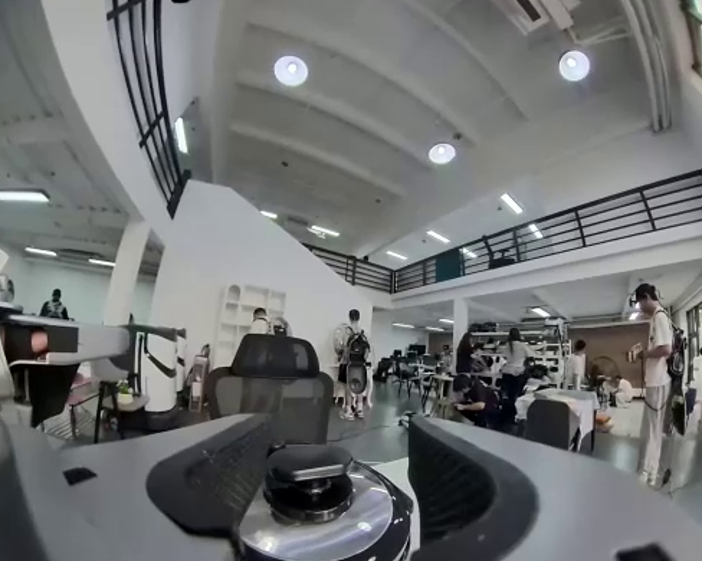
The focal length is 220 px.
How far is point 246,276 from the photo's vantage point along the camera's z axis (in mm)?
3336

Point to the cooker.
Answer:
(320, 551)

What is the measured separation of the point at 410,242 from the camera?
818.5cm

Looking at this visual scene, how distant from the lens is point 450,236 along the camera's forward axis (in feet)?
24.640

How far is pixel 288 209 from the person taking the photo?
7479 mm

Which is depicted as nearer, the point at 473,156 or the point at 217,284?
the point at 217,284

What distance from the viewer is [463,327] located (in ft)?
13.894

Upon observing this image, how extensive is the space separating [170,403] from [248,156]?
6201mm

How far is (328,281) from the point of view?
409.1cm

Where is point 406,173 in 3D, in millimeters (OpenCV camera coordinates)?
(1568, -3049, 5890)

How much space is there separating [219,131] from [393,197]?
5.130 meters

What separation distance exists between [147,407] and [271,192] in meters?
6.793

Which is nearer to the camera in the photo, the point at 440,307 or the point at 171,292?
the point at 171,292

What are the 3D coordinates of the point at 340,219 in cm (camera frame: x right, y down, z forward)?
(-37.8, -223.1, 785.7)

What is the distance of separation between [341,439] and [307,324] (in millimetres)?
1979

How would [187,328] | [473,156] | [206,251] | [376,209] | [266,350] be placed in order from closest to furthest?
[266,350]
[187,328]
[206,251]
[473,156]
[376,209]

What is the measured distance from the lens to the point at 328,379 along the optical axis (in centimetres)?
88.4

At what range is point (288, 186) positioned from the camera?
6516mm
